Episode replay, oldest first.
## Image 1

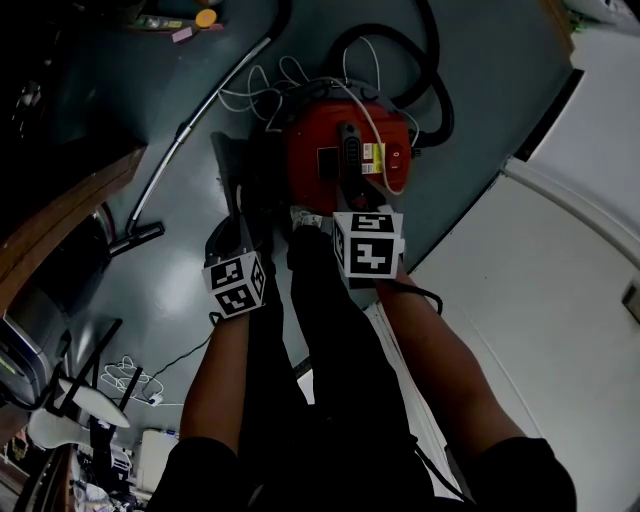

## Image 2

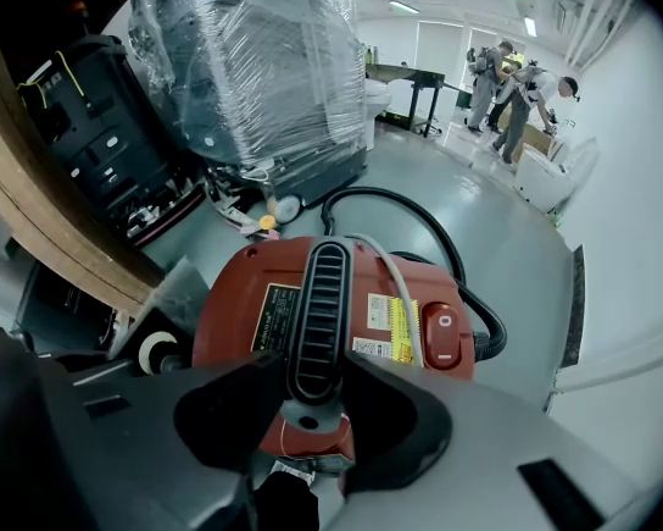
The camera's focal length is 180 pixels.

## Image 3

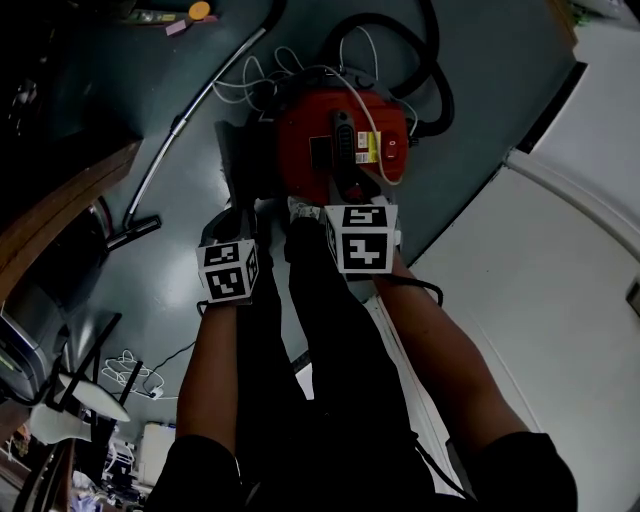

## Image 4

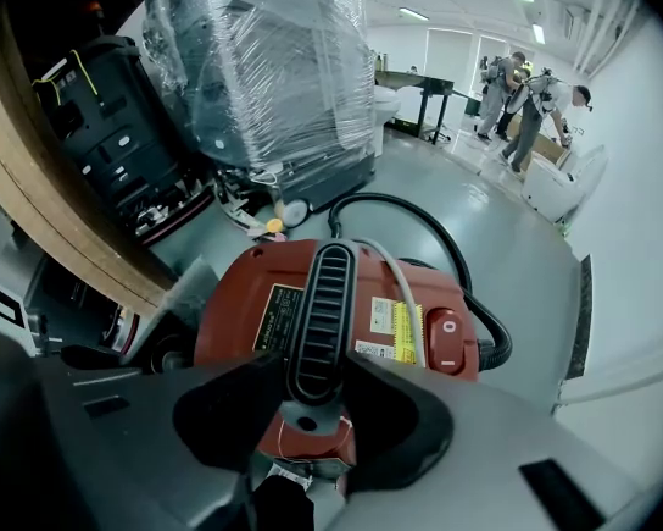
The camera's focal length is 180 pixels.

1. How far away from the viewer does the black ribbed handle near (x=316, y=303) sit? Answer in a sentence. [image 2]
From the lens, the black ribbed handle near (x=316, y=303) is about 110 millimetres away.
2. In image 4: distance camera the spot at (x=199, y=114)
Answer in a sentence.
The spot at (x=199, y=114) appears at a camera distance of 410 millimetres.
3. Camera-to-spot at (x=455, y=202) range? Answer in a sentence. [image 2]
The estimated depth of the spot at (x=455, y=202) from the camera is 849 millimetres.
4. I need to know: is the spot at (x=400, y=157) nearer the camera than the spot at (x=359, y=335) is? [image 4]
no
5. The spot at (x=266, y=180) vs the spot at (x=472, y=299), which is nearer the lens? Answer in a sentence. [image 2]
Of the spot at (x=266, y=180) and the spot at (x=472, y=299), the one in front from the camera's view is the spot at (x=472, y=299).
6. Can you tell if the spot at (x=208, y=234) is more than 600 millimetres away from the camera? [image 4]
yes
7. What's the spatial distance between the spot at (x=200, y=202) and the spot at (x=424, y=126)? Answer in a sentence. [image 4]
The spot at (x=200, y=202) and the spot at (x=424, y=126) sit about 1940 millimetres from each other.
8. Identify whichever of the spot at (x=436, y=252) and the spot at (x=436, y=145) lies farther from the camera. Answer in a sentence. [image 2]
Out of the spot at (x=436, y=252) and the spot at (x=436, y=145), the one further from the camera is the spot at (x=436, y=145).
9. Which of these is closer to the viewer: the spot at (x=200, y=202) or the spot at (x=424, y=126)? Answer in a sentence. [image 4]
Comparing the spot at (x=200, y=202) with the spot at (x=424, y=126), the nearer to the camera is the spot at (x=200, y=202).
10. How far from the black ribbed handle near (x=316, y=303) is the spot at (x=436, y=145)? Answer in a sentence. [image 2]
In the real scene, the spot at (x=436, y=145) and the black ribbed handle near (x=316, y=303) are separated by 1776 millimetres, point to point.
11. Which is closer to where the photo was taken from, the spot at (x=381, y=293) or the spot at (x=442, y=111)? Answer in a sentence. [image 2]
Depth-wise, of the spot at (x=381, y=293) and the spot at (x=442, y=111), the nearer is the spot at (x=381, y=293).
